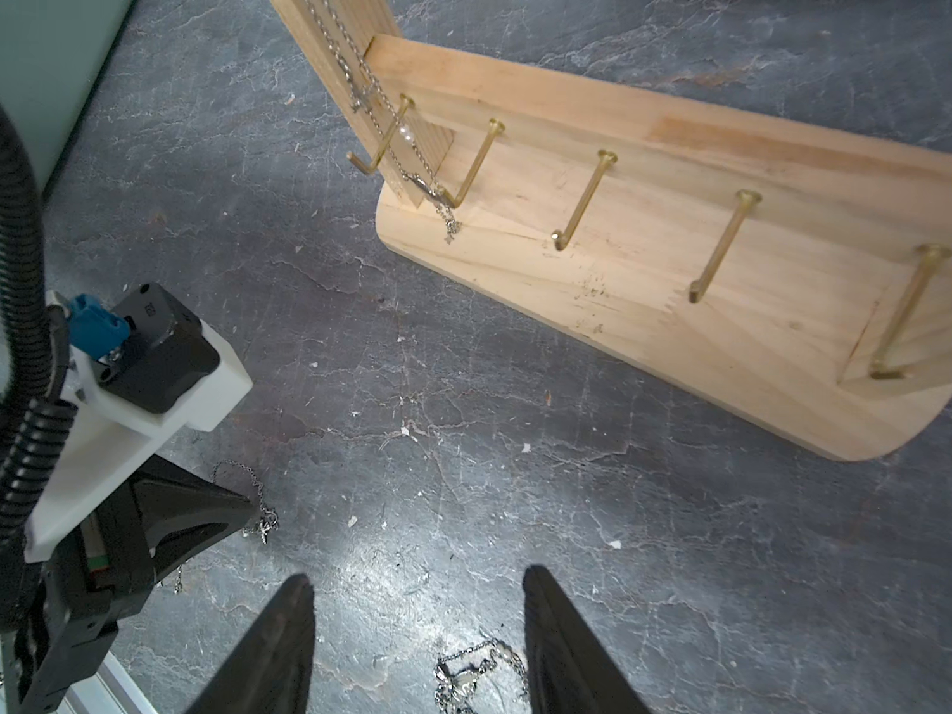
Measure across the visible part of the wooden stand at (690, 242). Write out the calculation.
True span ≈ 10.4 cm
Endpoints: (662, 377), (719, 107)
Span in the image = √((719 − 662)² + (377 − 107)²) = 276 px
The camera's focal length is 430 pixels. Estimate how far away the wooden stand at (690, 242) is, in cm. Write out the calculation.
Depth = focal length × true span / span in the image = 430 × 10.4 / 276 = 16.2 cm
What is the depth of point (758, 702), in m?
0.163
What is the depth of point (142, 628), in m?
0.276
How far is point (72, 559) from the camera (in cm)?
15.7
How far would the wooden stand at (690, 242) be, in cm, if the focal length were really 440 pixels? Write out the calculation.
Depth = focal length × true span / span in the image = 440 × 10.4 / 276 = 16.6 cm
